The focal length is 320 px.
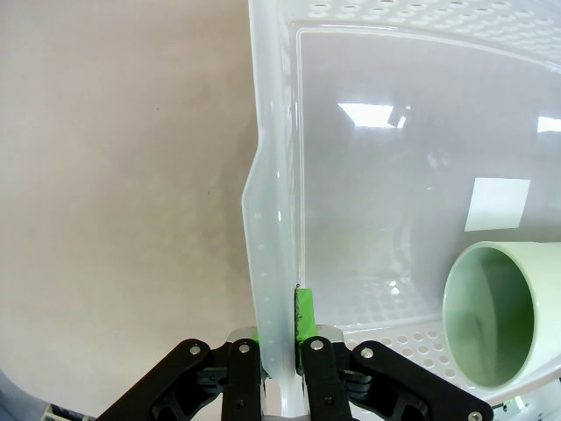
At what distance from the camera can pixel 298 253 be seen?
188mm

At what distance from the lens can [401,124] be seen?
155mm

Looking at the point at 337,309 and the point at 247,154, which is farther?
the point at 337,309

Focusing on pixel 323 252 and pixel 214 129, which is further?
pixel 323 252

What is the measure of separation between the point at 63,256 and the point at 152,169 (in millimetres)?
107

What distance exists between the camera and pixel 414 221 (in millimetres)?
179

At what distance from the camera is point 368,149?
16.1 centimetres

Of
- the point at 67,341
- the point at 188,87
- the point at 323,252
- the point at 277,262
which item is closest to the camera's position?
the point at 277,262

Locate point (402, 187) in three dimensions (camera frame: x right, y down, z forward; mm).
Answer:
(69, -16, 170)

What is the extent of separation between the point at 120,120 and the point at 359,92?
127 millimetres

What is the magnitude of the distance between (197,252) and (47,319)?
0.602 feet

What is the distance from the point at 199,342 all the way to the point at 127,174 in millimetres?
109

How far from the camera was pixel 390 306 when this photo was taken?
0.682 ft

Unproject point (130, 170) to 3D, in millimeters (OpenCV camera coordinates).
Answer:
(-85, -25, 165)

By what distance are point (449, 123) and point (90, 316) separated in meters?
0.29

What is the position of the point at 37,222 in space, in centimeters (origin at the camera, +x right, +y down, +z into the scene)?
(-17.4, 0.5, 18.0)

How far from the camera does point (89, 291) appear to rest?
20.6cm

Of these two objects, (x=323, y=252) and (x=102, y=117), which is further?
(x=323, y=252)

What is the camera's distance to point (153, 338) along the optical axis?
22.4cm

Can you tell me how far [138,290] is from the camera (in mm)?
203

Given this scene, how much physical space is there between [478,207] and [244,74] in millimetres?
160

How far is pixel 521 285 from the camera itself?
18.8 cm

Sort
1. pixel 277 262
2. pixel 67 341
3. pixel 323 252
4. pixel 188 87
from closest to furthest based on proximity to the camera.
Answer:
pixel 277 262 < pixel 188 87 < pixel 323 252 < pixel 67 341
